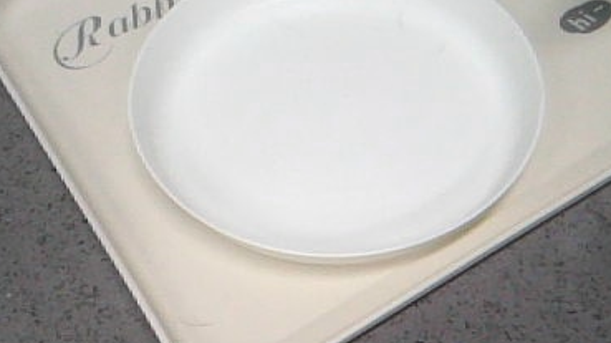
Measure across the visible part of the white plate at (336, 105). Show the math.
Real size ≈ 18.1 cm
Opposite edges: (129, 105), (542, 105)
Size in pixels = 542 − 129 = 413 px
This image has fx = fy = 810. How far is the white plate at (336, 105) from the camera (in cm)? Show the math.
Distance from the camera = focal length × real size ÷ size in pixels = 810 × 18.1 ÷ 413 = 35.5 cm
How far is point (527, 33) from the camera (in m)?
0.397
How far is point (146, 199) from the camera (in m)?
0.352
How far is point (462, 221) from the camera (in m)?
0.327
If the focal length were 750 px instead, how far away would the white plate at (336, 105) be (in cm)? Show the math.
Distance from the camera = focal length × real size ÷ size in pixels = 750 × 18.1 ÷ 413 = 32.9 cm
